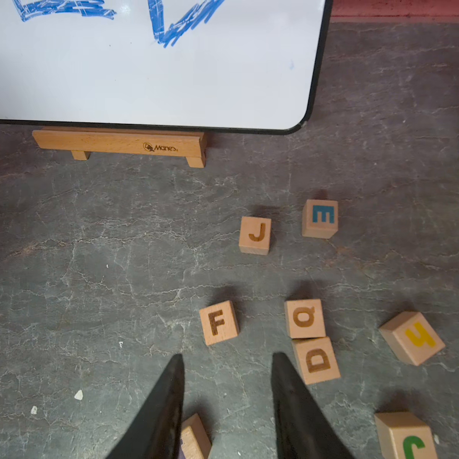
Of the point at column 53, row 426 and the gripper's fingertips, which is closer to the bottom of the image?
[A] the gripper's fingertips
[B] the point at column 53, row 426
[B] the point at column 53, row 426
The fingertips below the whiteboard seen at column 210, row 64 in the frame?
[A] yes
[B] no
[A] yes
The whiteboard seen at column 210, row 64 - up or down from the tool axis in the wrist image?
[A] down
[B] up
[B] up
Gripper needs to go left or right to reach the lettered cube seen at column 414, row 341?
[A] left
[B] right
[B] right
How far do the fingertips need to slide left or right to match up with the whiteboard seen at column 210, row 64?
Left: 15 mm
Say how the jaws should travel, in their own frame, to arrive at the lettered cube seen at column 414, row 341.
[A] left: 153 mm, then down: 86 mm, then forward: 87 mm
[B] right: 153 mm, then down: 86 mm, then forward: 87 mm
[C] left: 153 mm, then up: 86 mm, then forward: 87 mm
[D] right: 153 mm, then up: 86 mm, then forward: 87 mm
[B] right: 153 mm, then down: 86 mm, then forward: 87 mm
